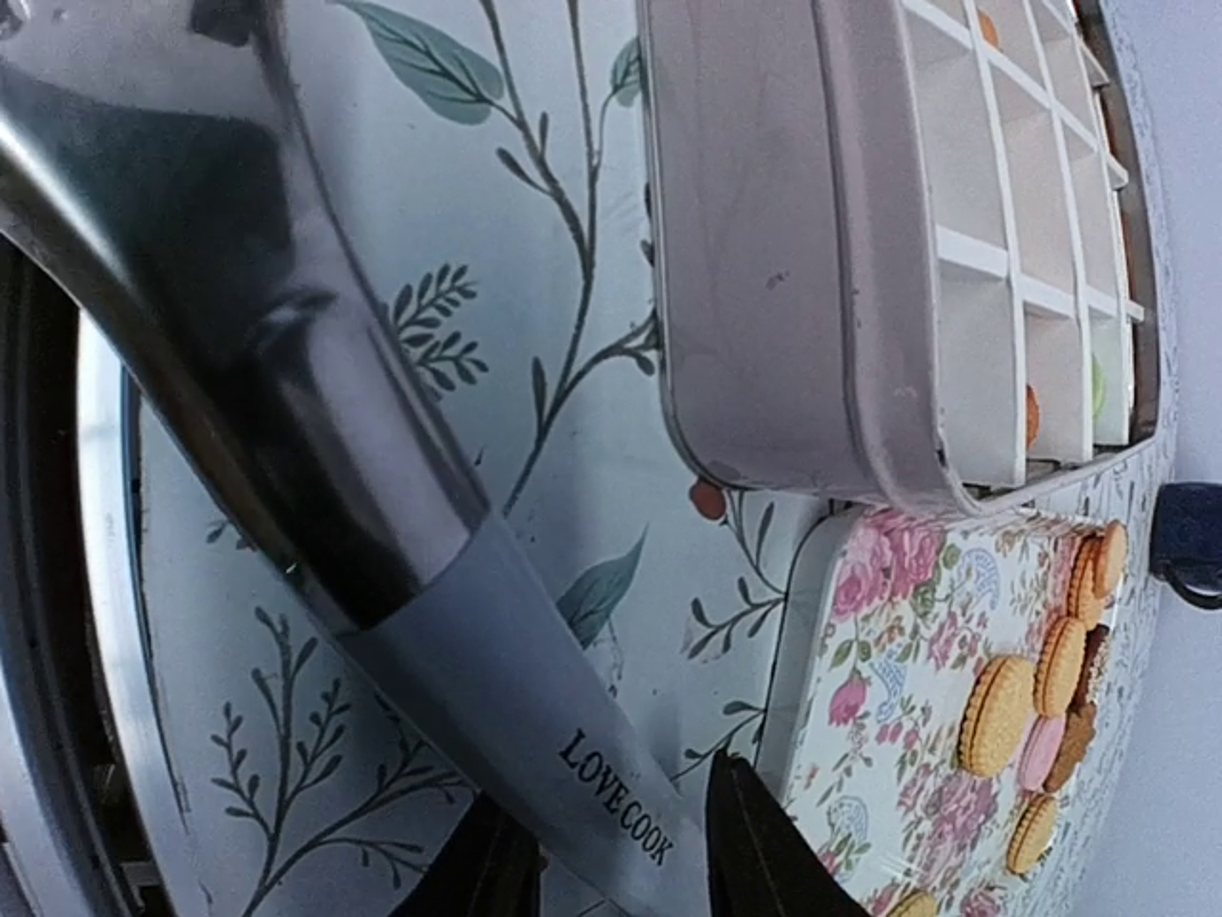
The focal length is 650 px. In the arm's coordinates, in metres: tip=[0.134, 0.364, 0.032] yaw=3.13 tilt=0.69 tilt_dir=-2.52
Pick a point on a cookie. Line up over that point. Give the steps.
Cookie: at (999, 705)
Where the gripper would land: (621, 787)
Offset right in the image ~ 0.166 m
Offset up in the image ~ -0.046 m (measured parallel to the ground, though from here the point appears above the landing spot)
Image right, in the arm's axes = (cos(yaw), sin(yaw)) = (cos(3.13), sin(3.13)) = (-1.000, 0.012)
Image up, in the arm's axes = (-sin(yaw), cos(yaw)) = (-0.012, -1.000)
Move = offset right * image right + offset up * image up = 0.166 * (-1.000, 0.012) + (-0.046) * (-0.012, -1.000) = (-0.165, 0.048) m
Target = tip + move = (0.134, 0.364) + (-0.165, 0.048) = (-0.031, 0.412) m
Length of the move = sqrt((-0.165)**2 + 0.048**2) = 0.172 m
Already lined up (within 0.02 m)? 0.172 >= 0.02, so no
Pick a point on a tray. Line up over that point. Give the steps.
Tray: at (884, 654)
Where the gripper would land: (621, 787)
Offset right in the image ~ 0.101 m
Offset up in the image ~ -0.010 m (measured parallel to the ground, though from here the point appears above the landing spot)
Image right, in the arm's axes = (cos(yaw), sin(yaw)) = (cos(3.13), sin(3.13)) = (-1.000, 0.012)
Image up, in the arm's axes = (-sin(yaw), cos(yaw)) = (-0.012, -1.000)
Move = offset right * image right + offset up * image up = 0.101 * (-1.000, 0.012) + (-0.010) * (-0.012, -1.000) = (-0.101, 0.011) m
Target = tip + move = (0.134, 0.364) + (-0.101, 0.011) = (0.033, 0.375) m
Length of the move = sqrt((-0.101)**2 + 0.011**2) = 0.102 m
Already lined up (within 0.02 m)? 0.102 >= 0.02, so no
